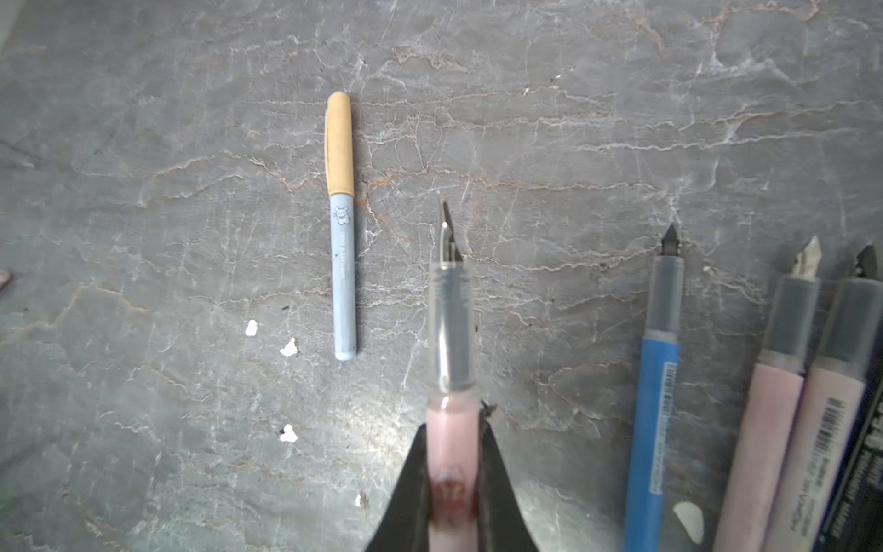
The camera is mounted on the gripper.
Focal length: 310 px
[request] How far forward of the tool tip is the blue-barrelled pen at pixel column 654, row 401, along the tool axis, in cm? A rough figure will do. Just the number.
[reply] 2
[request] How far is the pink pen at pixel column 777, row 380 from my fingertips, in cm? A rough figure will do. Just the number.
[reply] 11
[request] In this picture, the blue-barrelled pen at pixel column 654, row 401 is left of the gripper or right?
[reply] right
